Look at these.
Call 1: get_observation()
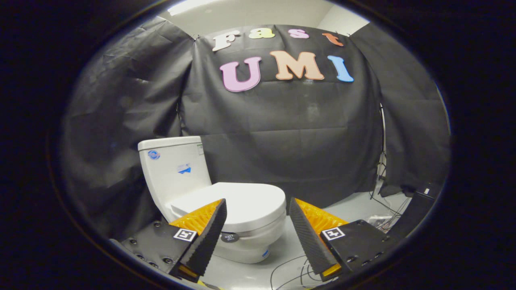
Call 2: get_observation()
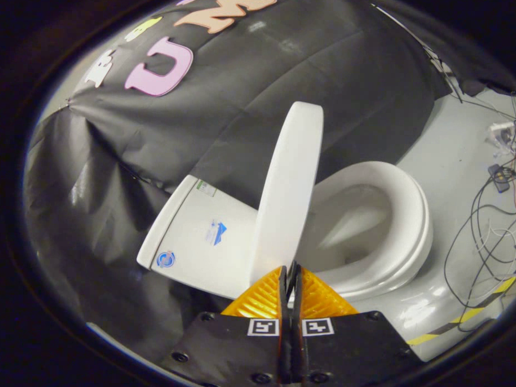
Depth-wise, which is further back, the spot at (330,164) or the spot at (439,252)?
spot at (330,164)
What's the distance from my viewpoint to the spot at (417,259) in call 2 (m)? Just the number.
0.175
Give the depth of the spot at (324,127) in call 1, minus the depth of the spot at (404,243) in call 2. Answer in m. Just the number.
0.554
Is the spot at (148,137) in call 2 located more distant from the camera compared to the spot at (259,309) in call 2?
Yes.
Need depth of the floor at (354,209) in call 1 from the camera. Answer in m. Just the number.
0.688
